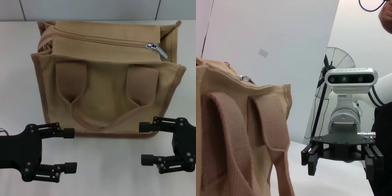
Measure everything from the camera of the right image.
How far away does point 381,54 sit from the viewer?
239.2 centimetres

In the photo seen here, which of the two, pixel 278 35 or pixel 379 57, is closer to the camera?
pixel 278 35

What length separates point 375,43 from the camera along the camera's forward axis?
237.9 cm

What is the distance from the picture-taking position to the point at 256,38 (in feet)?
2.719

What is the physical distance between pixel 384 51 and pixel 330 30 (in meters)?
1.761

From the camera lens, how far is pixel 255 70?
845 mm

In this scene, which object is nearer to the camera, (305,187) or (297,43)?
(305,187)

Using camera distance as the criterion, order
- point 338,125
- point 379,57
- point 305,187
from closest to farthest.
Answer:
point 338,125 → point 305,187 → point 379,57

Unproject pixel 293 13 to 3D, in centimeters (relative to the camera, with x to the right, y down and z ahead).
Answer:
(-0.3, -27.2, 80.8)

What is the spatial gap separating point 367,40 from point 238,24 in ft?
5.952

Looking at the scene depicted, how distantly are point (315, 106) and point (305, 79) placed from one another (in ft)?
6.445

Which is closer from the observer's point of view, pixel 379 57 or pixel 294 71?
pixel 294 71

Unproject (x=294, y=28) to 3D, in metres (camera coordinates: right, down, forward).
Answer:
(0.002, -0.226, 0.815)

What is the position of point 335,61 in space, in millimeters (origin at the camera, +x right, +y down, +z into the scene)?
(412, -360, 2463)

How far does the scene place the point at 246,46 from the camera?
2.740 feet

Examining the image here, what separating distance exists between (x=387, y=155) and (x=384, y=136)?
0.075m

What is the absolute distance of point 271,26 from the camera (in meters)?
0.819

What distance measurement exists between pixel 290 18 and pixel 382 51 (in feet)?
5.936

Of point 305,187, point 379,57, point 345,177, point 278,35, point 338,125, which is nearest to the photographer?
point 338,125

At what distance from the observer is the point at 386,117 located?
1.006 m

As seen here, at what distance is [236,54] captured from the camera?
84.2 cm

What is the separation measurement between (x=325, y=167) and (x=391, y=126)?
15.68 inches

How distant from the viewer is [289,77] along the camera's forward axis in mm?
843
